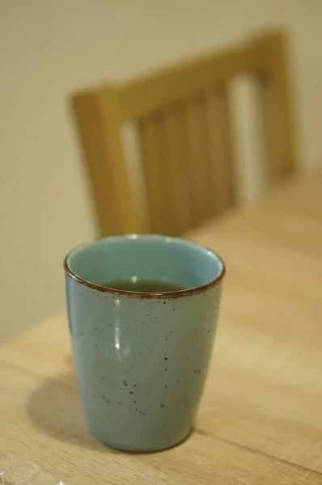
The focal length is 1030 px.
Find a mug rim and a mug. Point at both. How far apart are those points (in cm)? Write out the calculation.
Mug rim: pixel (145, 293), depth ≈ 52.6 cm
Mug: pixel (142, 336), depth ≈ 53.3 cm
Difference in the image plane ≈ 2.3 cm
Depth difference = 53.3 - 52.6 = 0.7 cm
Distance = sqrt(difference in the image plane^2 + depth difference^2) = sqrt(2.3^2 + 0.7^2) = 2.4 cm
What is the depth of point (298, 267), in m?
0.797
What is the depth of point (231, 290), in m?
0.755
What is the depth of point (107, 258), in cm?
60.6
